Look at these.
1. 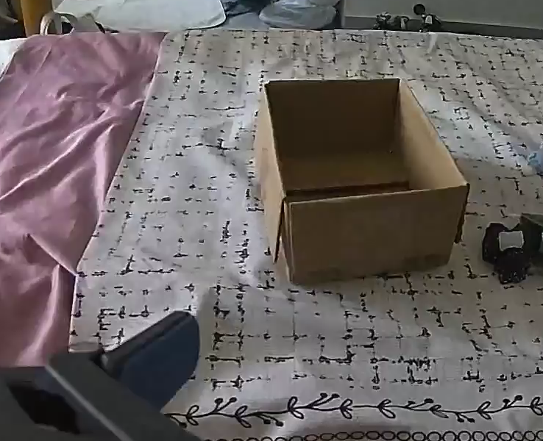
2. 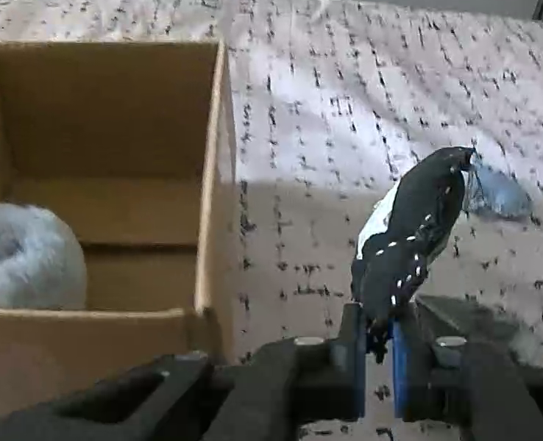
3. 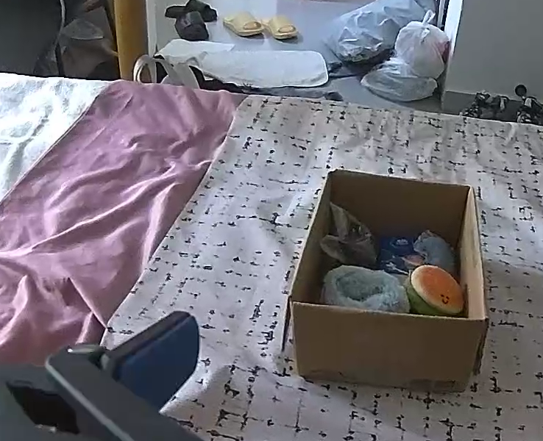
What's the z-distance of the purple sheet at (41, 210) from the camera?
69 cm
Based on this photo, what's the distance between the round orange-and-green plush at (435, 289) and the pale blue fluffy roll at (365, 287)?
6 cm
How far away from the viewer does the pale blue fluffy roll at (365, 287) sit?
47 cm
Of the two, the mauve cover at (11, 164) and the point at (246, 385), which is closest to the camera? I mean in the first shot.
The point at (246, 385)
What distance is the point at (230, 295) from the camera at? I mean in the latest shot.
56 cm
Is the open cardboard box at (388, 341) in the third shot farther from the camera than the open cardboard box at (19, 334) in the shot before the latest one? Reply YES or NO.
YES
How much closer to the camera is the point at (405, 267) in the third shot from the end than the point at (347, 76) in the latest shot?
147 cm
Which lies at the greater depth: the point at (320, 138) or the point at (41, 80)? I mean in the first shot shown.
The point at (41, 80)
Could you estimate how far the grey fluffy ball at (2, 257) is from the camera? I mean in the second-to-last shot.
21 cm
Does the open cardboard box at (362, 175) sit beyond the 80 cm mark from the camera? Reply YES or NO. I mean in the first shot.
NO
